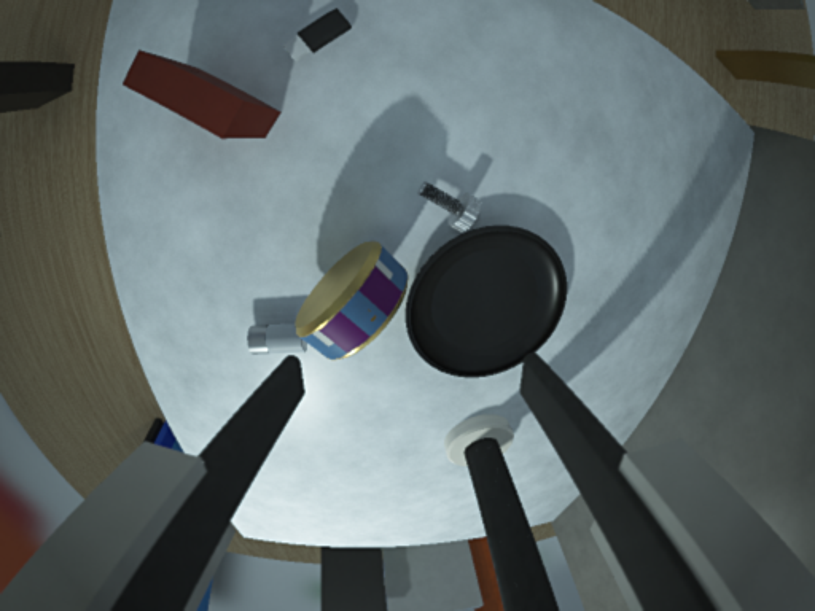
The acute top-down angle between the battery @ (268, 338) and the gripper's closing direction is 0°.
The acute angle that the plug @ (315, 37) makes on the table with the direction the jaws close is 33°.
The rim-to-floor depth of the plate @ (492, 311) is 1.5 cm.
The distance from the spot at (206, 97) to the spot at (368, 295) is 14.6 cm.
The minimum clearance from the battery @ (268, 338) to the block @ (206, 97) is 15.4 cm.
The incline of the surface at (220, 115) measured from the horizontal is 0°.
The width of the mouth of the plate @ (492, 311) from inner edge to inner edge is 14.4 cm.
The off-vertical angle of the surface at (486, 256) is 88°.
